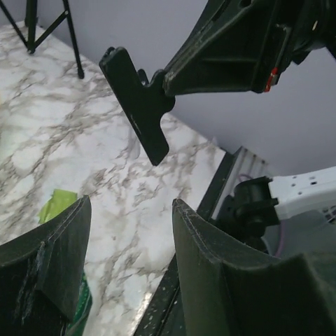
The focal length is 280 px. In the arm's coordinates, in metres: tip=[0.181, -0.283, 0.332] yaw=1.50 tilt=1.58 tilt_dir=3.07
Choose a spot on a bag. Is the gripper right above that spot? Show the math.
Bag: pixel (57, 204)
Going straight down, the gripper lands at: (61, 325)
Offset right in the picture ≈ -0.040 m
Offset up in the picture ≈ 0.082 m
Picture right, in the arm's axes = (cos(yaw), sin(yaw)) = (cos(1.50), sin(1.50)) = (0.071, 0.997)
Picture up, in the arm's axes = (-sin(yaw), cos(yaw)) = (-0.997, 0.071)
Move = offset right · picture right + offset up · picture up = -0.040 · (0.071, 0.997) + 0.082 · (-0.997, 0.071) = (-0.085, -0.034) m
Goal = tip + move = (0.181, -0.283) + (-0.085, -0.034) = (0.096, -0.317) m
Length of the move = √((-0.085)² + (-0.034)²) = 0.092 m
Lined up (within 0.02 m)? 0.092 ≥ 0.02, so no
